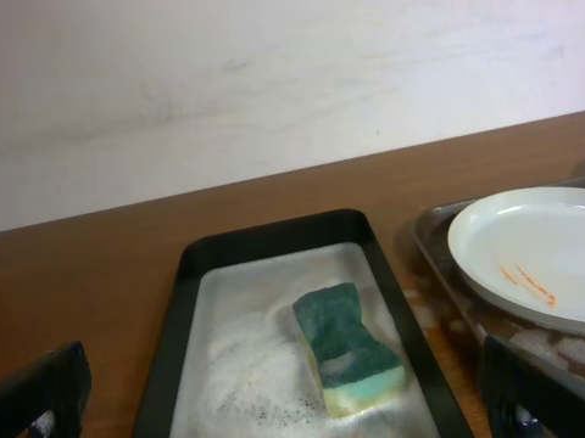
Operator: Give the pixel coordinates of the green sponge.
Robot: (346, 347)
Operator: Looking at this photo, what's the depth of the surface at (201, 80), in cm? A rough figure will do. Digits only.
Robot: 55
